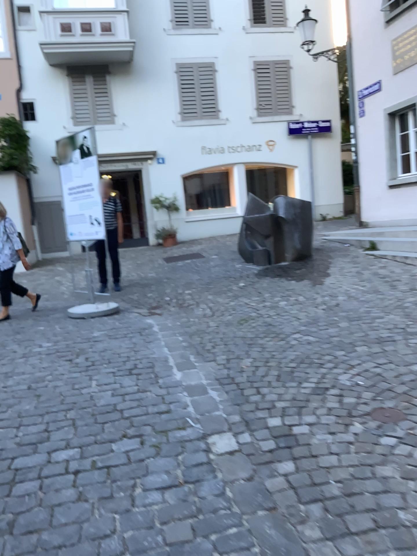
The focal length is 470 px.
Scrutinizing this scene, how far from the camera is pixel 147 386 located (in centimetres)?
332

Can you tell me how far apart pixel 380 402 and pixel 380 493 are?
85 cm

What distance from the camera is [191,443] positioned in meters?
2.50

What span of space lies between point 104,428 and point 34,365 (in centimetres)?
154

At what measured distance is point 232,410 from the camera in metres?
2.83

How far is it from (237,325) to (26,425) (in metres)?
2.35

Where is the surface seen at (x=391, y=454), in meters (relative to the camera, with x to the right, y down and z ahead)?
(0.85, 0.84, 2.16)

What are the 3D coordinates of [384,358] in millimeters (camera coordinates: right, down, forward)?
(1263, 618, 3332)

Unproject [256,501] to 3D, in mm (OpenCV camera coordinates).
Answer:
(204, 965, 1958)

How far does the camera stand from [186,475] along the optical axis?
2197 mm

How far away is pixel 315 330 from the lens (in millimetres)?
4223

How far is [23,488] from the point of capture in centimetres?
222

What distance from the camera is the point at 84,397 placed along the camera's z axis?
3.20 meters

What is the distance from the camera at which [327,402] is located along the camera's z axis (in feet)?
9.09

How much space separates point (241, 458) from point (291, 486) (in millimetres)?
334

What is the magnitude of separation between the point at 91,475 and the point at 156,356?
1766 mm

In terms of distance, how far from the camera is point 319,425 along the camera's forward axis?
250cm
